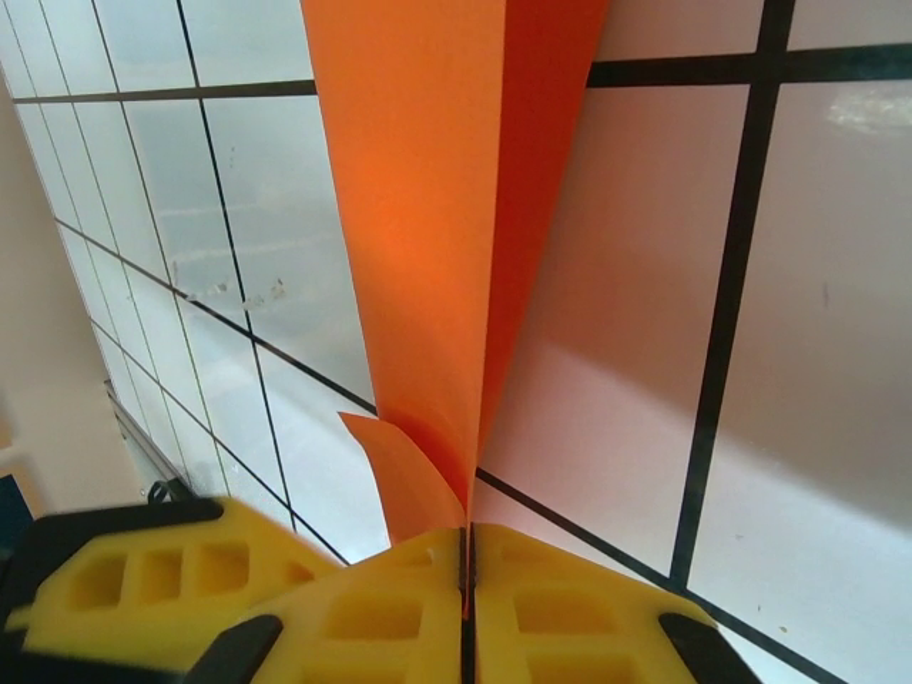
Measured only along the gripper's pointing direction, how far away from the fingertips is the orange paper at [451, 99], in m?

The approach depth from the fingertips to the orange paper at [451, 99] is about 0.050 metres.

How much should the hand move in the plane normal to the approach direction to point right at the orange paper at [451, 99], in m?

The in-plane displacement from the gripper axis to the orange paper at [451, 99] amounts to 0.003 metres left and 0.067 metres up.

